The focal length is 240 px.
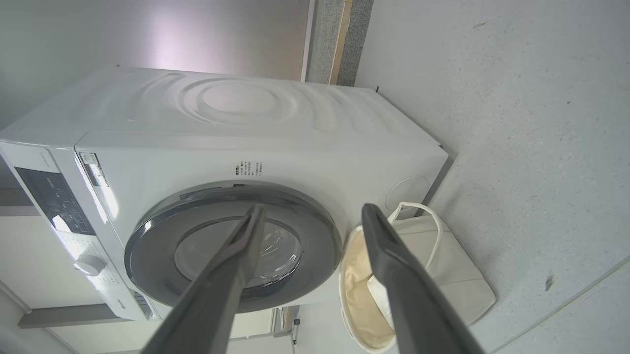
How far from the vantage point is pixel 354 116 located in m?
0.633

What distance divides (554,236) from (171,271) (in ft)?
2.538

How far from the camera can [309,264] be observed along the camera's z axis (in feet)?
2.117

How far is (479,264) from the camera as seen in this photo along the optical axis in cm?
49.5

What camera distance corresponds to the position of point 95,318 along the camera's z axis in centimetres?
167.8

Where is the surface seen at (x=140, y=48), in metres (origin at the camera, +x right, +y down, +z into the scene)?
(-0.808, -0.592, 1.096)

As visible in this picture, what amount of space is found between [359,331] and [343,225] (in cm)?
27.0

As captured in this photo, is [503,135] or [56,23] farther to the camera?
[56,23]

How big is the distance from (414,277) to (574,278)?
460 mm

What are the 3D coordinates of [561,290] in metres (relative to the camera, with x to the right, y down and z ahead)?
(0.384, 0.179, 0.352)

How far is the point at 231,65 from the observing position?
1.232 meters

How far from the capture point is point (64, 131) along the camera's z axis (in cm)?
38.4

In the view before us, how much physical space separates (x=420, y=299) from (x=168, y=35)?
1426mm

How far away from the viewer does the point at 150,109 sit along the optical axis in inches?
18.77

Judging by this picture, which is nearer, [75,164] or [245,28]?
[75,164]

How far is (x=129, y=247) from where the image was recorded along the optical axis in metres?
0.464

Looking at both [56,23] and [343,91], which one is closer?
[343,91]

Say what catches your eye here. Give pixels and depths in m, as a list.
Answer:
- door (158, 246): 0.497 m
